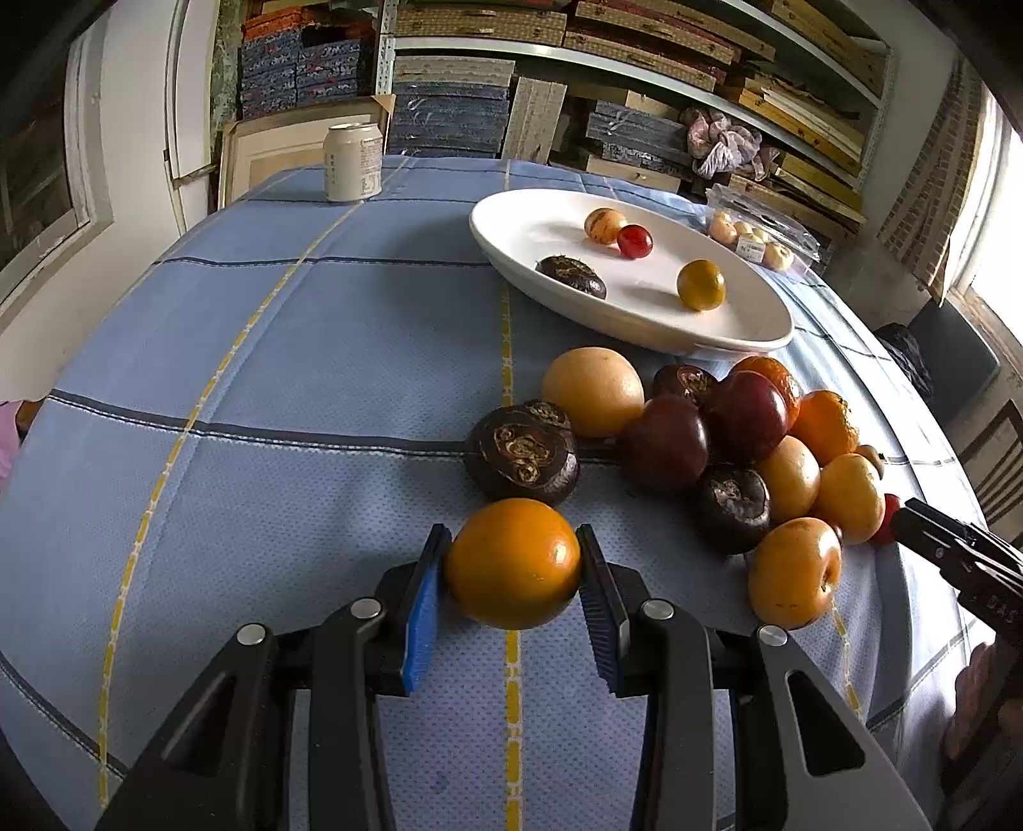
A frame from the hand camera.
distance camera the white oval dish at (630, 314)
Tell me briefly. Roughly 17.5 cm from the viewpoint.
Is the orange fruit at (513, 563) nearer the camera than the blue checked cloth at (288, 384), or is it the reverse? Tell me briefly. Closer: the orange fruit
So how far away from us is the white can at (352, 162) in this picture? Tell me briefly. Estimated at 30.1 cm.
